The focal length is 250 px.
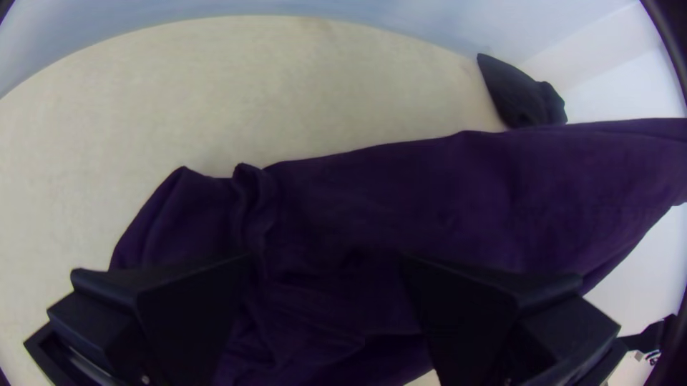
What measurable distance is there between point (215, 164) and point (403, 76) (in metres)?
0.248

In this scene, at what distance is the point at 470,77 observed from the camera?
1.202 ft

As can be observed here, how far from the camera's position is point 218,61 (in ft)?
0.606

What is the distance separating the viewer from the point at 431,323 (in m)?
0.077

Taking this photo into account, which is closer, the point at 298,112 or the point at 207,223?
the point at 207,223

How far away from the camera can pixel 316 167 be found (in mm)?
168

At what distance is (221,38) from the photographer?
189 mm

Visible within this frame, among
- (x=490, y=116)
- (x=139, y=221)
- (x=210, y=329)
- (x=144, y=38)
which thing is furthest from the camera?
(x=490, y=116)

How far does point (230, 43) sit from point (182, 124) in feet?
0.324

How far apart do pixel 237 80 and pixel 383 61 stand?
0.589 ft

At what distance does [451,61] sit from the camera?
34.9 cm

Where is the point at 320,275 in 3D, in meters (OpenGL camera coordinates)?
(-0.003, -0.049, -0.150)

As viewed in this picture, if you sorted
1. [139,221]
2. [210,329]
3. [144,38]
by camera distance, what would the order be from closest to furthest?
[210,329], [139,221], [144,38]

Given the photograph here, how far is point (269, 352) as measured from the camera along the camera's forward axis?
133mm

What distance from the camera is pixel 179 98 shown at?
166mm

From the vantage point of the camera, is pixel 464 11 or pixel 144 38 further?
pixel 464 11

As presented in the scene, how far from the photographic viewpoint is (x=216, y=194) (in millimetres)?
147

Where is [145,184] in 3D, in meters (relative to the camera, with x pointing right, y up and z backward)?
(-0.132, 0.010, -0.146)

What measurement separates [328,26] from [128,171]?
0.261 meters

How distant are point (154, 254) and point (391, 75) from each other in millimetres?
298

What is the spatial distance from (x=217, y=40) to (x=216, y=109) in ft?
0.274

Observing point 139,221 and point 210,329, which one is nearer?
point 210,329

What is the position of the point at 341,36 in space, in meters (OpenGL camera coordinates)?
(0.018, 0.192, -0.250)
